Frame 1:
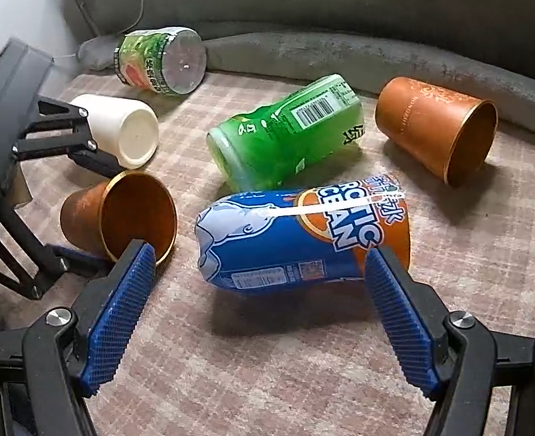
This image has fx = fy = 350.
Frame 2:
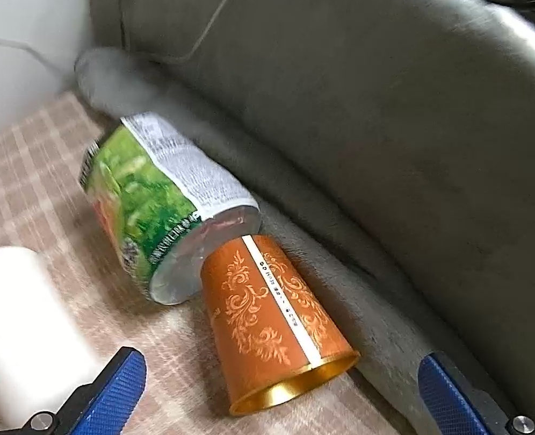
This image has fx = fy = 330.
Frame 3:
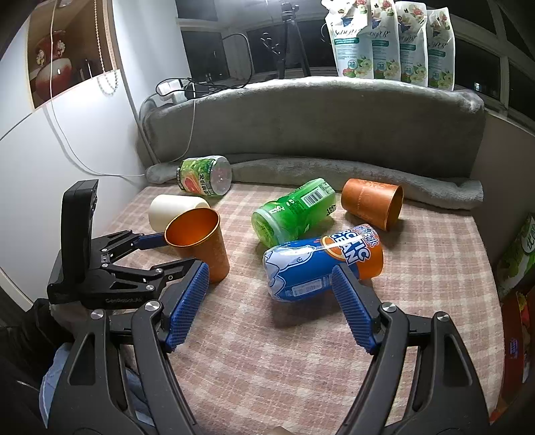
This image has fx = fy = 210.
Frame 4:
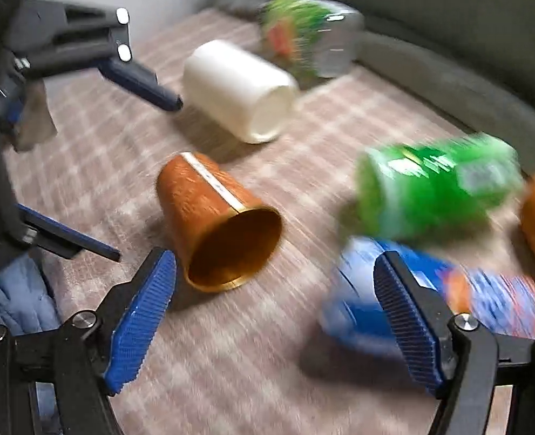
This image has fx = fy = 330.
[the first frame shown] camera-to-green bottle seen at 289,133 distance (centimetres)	25.4
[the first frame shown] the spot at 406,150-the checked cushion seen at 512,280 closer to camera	checked cushion seen at 512,280
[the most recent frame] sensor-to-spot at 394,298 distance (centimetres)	10.1
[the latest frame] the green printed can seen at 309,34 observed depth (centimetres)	29.4
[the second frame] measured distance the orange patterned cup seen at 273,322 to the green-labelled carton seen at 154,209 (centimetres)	8.3
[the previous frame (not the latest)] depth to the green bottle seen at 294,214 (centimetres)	26.8
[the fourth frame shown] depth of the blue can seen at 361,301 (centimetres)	16.4
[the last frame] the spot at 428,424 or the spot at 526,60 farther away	spot at 526,60
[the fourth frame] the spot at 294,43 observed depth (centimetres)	31.3
